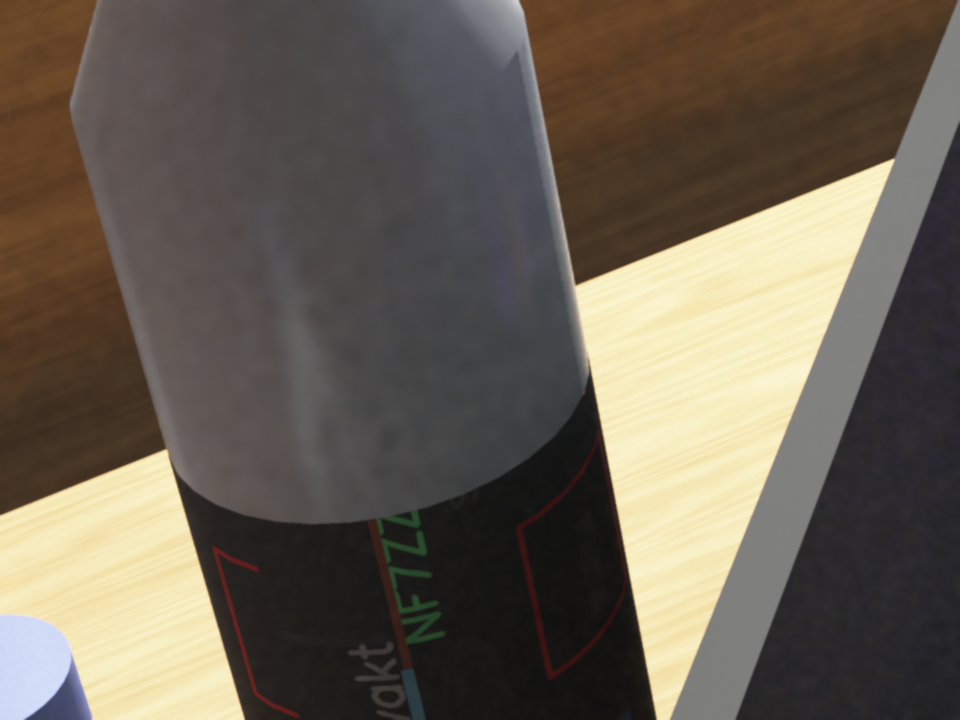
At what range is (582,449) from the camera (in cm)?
56.8

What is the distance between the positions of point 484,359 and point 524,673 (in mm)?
73

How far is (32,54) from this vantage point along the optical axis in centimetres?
85.7

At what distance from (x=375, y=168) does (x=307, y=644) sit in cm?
10.9

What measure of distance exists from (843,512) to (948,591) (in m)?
0.10

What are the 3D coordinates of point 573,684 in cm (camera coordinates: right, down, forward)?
(1.9, 6.6, 58.1)

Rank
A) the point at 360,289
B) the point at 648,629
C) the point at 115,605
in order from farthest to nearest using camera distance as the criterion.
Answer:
1. the point at 115,605
2. the point at 648,629
3. the point at 360,289

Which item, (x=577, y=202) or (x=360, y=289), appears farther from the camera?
(x=577, y=202)

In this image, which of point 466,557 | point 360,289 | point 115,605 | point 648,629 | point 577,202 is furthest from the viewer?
point 577,202

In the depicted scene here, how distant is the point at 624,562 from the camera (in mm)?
598

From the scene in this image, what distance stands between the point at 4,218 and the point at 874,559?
41.0cm

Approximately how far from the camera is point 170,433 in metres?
0.56

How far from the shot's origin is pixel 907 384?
0.56 metres

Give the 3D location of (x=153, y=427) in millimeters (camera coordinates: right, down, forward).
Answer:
(-107, 22, 932)

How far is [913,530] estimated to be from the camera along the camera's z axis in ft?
1.88

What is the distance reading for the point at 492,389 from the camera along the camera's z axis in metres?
0.54

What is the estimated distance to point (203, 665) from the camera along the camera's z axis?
773mm

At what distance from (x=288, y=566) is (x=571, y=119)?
41.7 cm

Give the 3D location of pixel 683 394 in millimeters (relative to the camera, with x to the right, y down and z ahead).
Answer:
(60, 10, 842)

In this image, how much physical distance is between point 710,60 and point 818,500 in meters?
0.48

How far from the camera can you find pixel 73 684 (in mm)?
423

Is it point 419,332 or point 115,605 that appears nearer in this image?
point 419,332
